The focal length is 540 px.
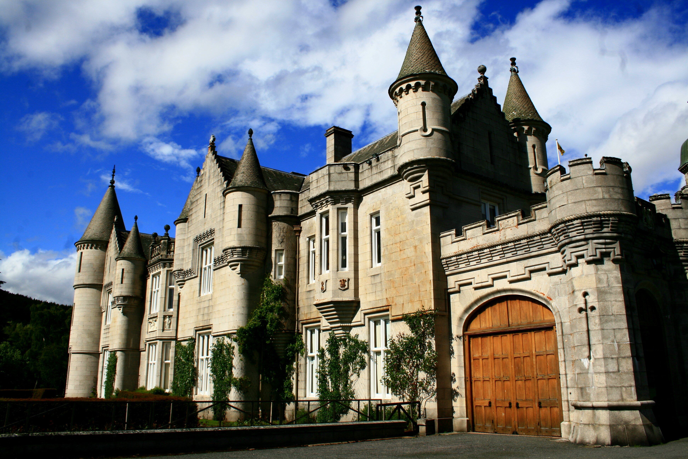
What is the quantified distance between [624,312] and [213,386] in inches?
636

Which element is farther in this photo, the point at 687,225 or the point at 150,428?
the point at 687,225

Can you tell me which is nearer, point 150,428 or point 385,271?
point 150,428

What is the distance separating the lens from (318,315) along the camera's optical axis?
66.4 feet

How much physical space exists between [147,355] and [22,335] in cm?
3178

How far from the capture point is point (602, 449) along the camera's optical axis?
10867mm

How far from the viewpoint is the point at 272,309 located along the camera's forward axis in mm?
21344

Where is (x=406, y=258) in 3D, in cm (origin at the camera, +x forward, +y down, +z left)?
(1712, 93, -197)

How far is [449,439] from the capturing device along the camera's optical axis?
43.9ft

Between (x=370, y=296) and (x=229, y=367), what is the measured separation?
6970 millimetres

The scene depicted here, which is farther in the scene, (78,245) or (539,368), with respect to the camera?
(78,245)

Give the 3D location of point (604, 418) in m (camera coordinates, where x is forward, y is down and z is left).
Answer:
(11.63, 4.06, -5.60)

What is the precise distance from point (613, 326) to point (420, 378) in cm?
568

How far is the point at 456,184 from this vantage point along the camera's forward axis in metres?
17.8

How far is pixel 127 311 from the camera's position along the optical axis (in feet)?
112

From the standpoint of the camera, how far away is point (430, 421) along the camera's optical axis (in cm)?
1490

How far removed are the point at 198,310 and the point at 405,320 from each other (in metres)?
13.0

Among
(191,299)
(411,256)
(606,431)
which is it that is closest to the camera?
(606,431)

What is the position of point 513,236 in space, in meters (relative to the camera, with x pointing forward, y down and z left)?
(14.71, 0.20, -4.62)

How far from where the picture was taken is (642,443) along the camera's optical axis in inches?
445

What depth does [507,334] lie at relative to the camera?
1477 centimetres

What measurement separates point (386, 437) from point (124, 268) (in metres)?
25.6

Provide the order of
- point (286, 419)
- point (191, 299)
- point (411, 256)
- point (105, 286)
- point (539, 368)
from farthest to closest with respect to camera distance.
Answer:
point (105, 286) > point (191, 299) > point (286, 419) > point (411, 256) > point (539, 368)
